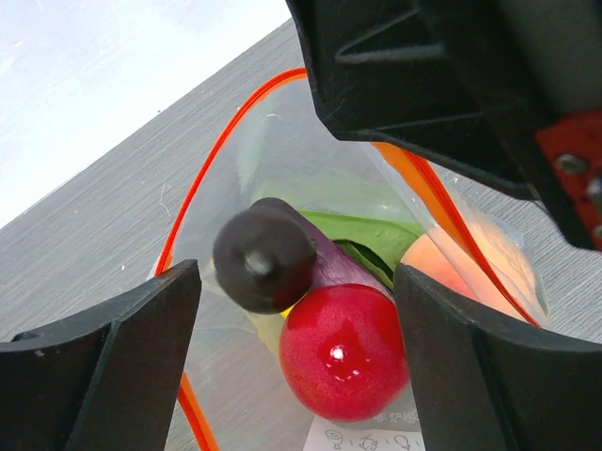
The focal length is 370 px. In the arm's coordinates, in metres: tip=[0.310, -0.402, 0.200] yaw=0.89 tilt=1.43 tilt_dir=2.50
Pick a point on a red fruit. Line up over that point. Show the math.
Red fruit: pixel (343, 364)
Spot straight below the gripper: (333, 316)
Gap right in the image ≈ 0.004 m
Gap up in the image ≈ -0.024 m
Image right, in the arm's axes = (cos(yaw), sin(yaw)) = (cos(0.89), sin(0.89)) = (0.629, 0.777)
Image up, in the arm's axes = (-sin(yaw), cos(yaw)) = (-0.777, 0.629)
Move = gap right * image right + gap up * image up = 0.004 * (0.629, 0.777) + (-0.024) * (-0.777, 0.629) = (0.021, -0.012) m
New position = tip + move = (0.310, -0.402) + (0.021, -0.012) = (0.331, -0.414) m
Length of the move = sqrt(0.021^2 + (-0.012)^2) = 0.024 m
Already lined up (within 0.02 m)? 0.024 >= 0.02, so no
